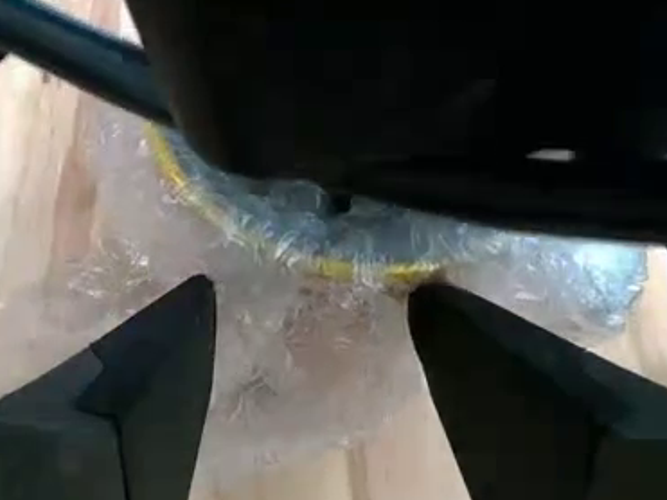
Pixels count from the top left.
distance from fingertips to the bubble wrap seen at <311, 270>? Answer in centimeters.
~0.9 cm

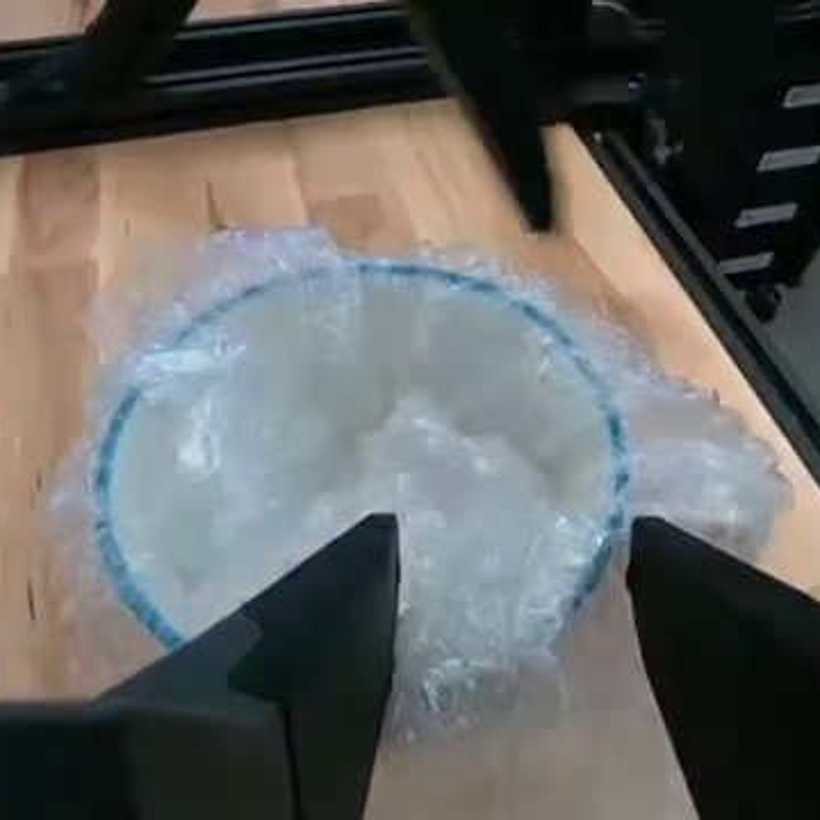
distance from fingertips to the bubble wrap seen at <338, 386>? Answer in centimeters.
~5.3 cm

